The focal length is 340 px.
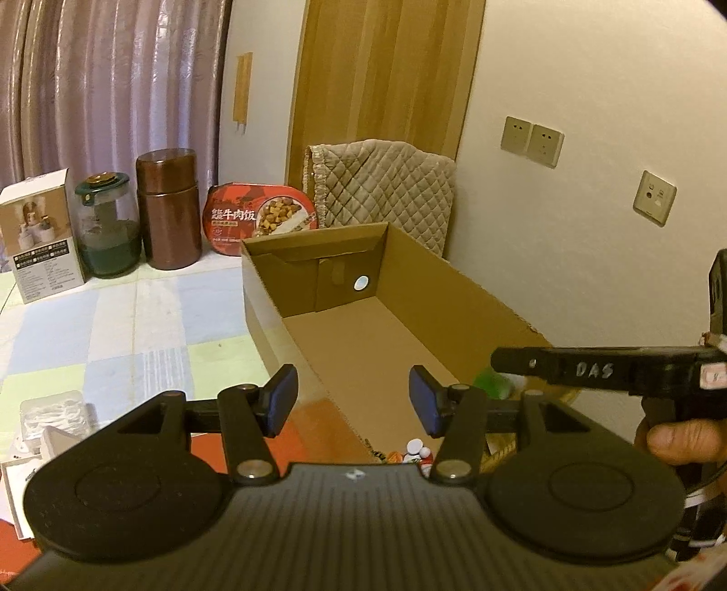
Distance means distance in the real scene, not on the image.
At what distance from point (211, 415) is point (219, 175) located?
1.403 m

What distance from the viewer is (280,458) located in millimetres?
297

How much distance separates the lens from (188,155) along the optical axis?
0.469 meters

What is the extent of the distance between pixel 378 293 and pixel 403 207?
34.4cm

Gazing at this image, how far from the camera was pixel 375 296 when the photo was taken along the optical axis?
54.2 centimetres

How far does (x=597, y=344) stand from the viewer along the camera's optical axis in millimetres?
646

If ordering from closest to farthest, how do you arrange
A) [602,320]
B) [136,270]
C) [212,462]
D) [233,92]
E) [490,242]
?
[212,462] → [136,270] → [602,320] → [490,242] → [233,92]

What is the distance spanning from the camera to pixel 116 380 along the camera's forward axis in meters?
0.322

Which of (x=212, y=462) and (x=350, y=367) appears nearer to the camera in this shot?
(x=212, y=462)

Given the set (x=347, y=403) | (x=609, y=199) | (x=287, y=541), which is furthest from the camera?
(x=609, y=199)

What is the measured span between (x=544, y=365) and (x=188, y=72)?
1496 mm

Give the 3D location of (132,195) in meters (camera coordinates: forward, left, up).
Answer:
(0.469, 0.377, 0.159)

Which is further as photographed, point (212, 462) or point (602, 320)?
point (602, 320)

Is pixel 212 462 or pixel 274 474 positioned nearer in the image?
pixel 274 474

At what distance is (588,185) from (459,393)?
74.3 centimetres

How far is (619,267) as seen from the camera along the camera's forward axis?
57.7 centimetres

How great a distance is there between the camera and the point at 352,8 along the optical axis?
521mm

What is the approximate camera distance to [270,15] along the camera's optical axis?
630mm

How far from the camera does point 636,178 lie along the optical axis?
49.4 centimetres

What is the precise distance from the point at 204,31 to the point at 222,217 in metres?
1.050

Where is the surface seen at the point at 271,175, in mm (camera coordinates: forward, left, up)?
(754, 197, 268)

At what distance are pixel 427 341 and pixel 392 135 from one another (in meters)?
0.530

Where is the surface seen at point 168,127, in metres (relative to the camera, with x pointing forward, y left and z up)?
(1.091, 0.744, 0.647)
